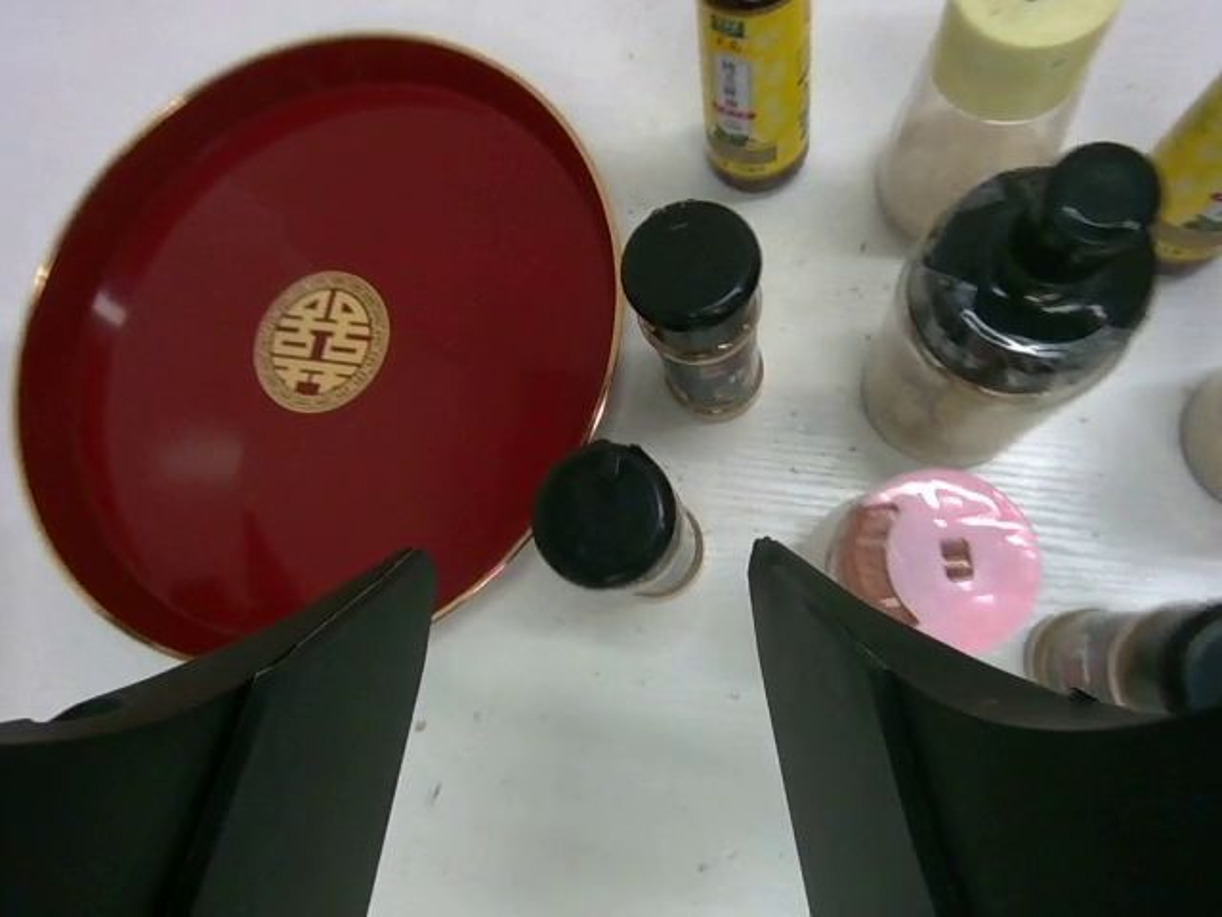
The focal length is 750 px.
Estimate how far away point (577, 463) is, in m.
0.210
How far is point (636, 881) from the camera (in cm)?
28.1
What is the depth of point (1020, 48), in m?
0.209
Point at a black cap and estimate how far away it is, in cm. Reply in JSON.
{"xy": [604, 505], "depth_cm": 20.5}
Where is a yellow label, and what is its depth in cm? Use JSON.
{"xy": [753, 52], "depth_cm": 25.0}
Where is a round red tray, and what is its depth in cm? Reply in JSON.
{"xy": [319, 344], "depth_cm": 35.5}
